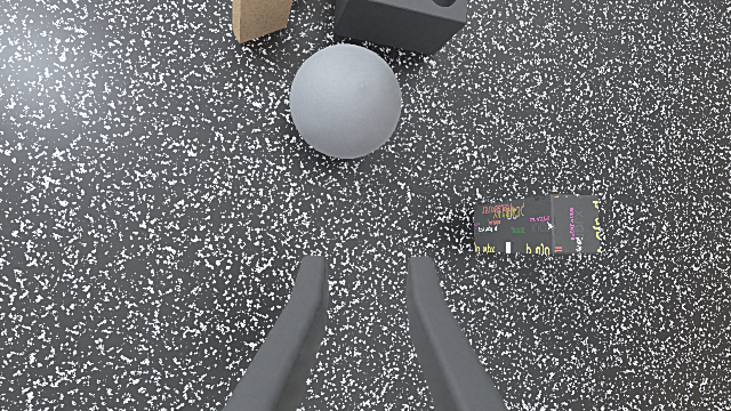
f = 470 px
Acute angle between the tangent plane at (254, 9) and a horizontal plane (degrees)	90
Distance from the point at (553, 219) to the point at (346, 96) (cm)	11
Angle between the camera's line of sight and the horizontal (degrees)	74
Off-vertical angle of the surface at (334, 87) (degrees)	67
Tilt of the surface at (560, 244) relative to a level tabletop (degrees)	2
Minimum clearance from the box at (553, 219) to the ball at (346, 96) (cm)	7
